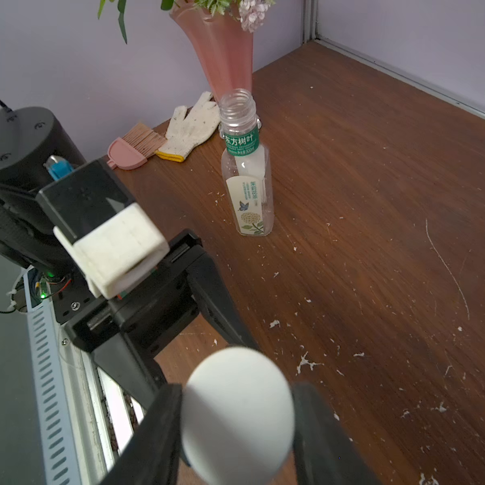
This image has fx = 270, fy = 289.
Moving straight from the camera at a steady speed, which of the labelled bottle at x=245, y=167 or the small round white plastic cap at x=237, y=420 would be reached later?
the labelled bottle
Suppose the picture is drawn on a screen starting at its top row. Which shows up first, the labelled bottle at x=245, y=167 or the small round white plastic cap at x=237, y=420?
the labelled bottle
